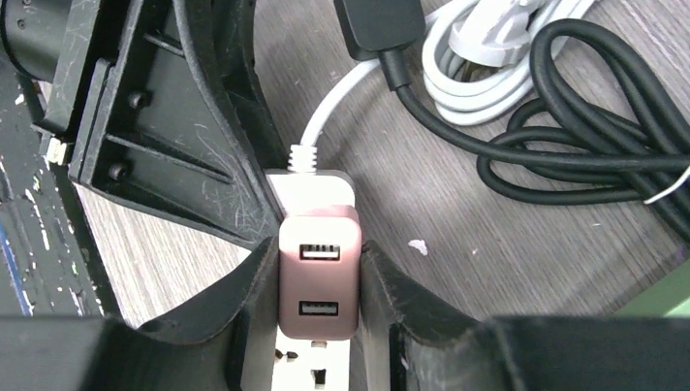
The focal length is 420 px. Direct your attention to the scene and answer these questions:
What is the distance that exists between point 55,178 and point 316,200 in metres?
0.23

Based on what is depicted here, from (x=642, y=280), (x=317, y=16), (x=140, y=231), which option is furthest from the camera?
(x=140, y=231)

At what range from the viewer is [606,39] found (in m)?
0.18

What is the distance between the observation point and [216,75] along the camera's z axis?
0.15 m

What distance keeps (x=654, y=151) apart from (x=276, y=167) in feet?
0.54

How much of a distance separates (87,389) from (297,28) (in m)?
0.24

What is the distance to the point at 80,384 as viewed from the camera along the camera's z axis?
0.03 metres

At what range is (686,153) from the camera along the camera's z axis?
174mm

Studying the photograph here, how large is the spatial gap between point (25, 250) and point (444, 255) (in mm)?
291

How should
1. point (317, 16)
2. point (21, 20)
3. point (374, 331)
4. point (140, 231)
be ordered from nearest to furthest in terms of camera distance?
point (374, 331), point (21, 20), point (317, 16), point (140, 231)

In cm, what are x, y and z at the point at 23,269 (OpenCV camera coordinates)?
(-23.1, 5.3, 28.9)

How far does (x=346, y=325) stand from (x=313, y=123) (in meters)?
0.10

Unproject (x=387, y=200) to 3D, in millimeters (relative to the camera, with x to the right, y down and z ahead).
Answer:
(22, 3, 225)

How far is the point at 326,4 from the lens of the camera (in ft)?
0.80

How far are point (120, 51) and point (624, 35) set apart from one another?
0.714 ft

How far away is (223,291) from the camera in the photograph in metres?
0.09

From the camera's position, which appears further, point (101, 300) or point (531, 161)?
point (101, 300)

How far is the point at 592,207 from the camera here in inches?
7.80

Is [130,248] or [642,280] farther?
[130,248]

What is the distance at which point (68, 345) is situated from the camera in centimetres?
3.2

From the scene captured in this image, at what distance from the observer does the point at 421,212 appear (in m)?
0.22

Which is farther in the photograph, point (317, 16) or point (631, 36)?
point (317, 16)

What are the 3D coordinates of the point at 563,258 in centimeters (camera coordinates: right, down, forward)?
(10.2, 3.0, 20.0)
